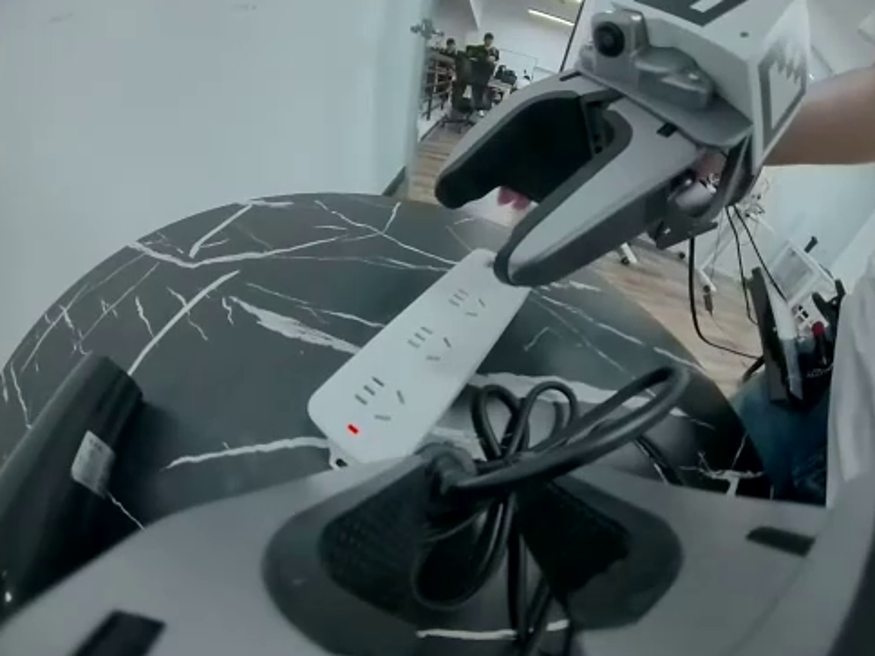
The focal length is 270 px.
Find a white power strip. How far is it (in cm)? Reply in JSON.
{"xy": [398, 385], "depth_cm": 12.8}
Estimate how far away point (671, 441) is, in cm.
17.5
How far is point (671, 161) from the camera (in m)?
0.08
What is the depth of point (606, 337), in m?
0.23
